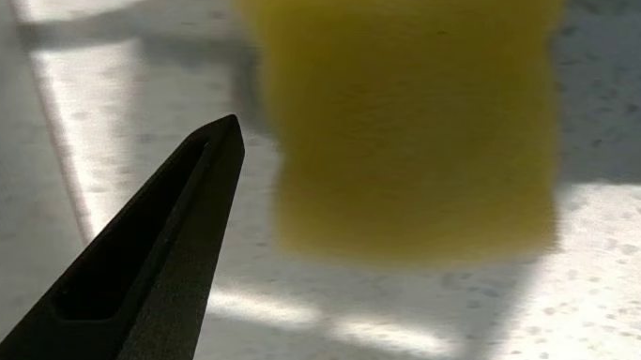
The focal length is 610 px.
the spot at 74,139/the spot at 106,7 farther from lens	The spot at 74,139.
